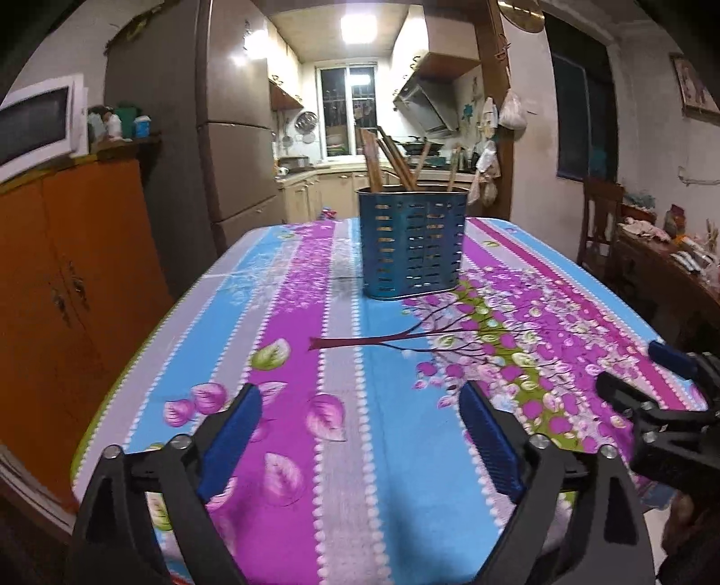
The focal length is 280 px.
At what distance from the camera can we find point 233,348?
299 millimetres

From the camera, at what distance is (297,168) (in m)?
2.776

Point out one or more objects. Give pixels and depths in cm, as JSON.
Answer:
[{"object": "wooden chopsticks", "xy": [401, 166], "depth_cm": 35.0}, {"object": "blue perforated holder", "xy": [412, 243], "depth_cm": 33.6}]

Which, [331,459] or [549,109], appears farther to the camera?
[549,109]

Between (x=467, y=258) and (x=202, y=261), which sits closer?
(x=467, y=258)

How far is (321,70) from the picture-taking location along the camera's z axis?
263.5 cm

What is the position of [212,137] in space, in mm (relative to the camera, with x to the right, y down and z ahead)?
(-475, -548, 686)

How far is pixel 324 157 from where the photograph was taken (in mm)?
3256

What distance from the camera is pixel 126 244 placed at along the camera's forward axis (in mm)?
623

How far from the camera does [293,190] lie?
1.871 m

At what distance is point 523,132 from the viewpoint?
116.8 centimetres

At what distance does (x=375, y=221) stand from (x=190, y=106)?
857 millimetres

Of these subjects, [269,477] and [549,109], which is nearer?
[269,477]

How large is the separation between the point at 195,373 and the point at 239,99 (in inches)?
41.42

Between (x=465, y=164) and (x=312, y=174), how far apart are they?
5.208 ft

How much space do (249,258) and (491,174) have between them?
1483mm

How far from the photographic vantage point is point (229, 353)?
11.47 inches

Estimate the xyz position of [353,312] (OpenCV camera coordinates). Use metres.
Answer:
(-0.006, 0.007, 0.353)
